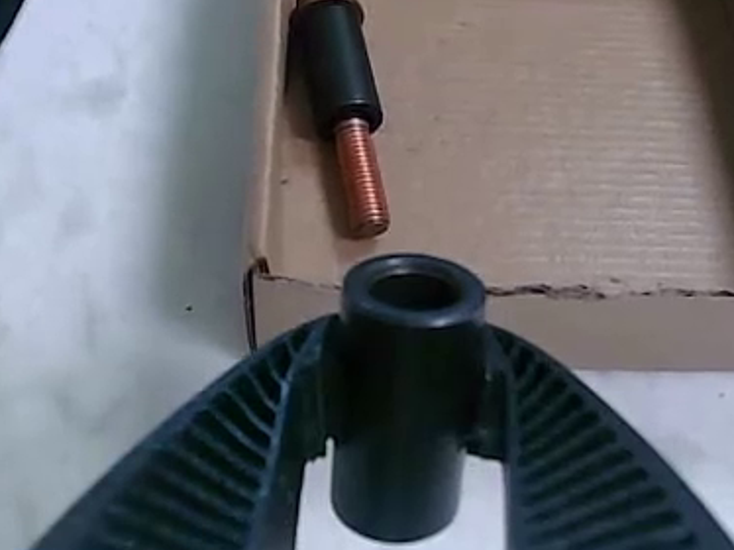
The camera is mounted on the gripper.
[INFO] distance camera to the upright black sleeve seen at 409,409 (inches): 5
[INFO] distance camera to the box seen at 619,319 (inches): 8
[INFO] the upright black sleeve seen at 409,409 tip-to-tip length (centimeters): 4
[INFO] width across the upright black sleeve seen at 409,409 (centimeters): 2
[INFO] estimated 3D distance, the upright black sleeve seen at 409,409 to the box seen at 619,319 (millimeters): 83
